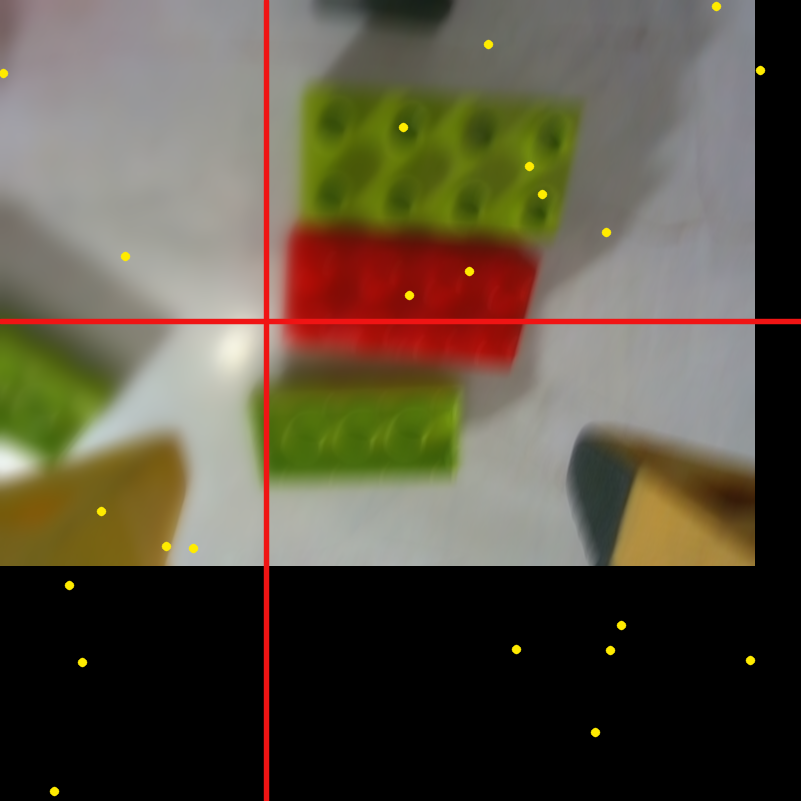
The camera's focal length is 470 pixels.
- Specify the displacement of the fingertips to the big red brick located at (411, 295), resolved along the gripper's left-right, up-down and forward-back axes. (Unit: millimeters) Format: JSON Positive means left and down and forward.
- {"left_mm": -8, "down_mm": -18, "forward_mm": 36}
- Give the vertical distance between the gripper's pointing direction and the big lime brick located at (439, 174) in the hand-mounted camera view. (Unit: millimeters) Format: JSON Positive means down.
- {"down_mm": -48}
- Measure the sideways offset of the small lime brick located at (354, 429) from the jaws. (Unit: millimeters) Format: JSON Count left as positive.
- {"left_mm": 7}
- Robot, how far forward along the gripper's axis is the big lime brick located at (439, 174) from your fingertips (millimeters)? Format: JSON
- {"value_mm": 39}
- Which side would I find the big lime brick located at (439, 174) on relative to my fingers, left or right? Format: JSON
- {"value": "right"}
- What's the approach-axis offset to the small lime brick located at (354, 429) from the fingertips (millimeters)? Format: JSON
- {"value_mm": 43}
